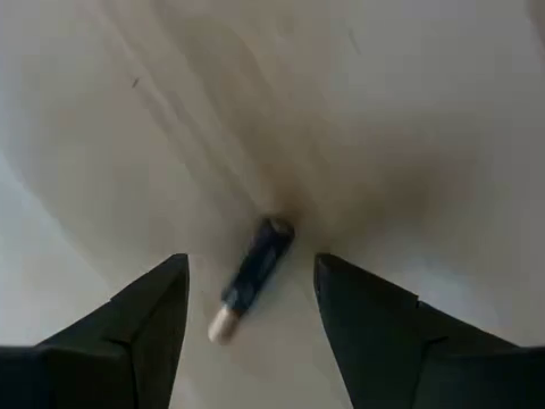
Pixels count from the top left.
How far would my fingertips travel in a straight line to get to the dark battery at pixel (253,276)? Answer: Roughly 0.2 cm
